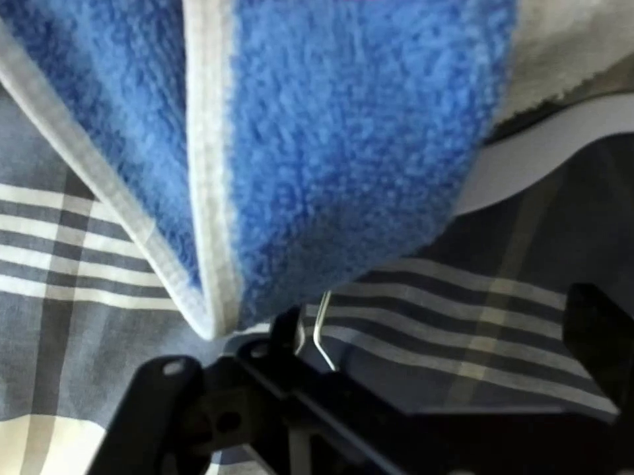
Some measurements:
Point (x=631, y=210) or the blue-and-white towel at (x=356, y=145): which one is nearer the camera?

The blue-and-white towel at (x=356, y=145).

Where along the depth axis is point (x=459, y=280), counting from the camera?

16.0cm.

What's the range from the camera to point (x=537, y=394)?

17.4cm.

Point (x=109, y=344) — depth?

18.0cm.

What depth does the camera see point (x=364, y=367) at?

17.6cm.

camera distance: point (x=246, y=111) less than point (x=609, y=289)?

Yes.

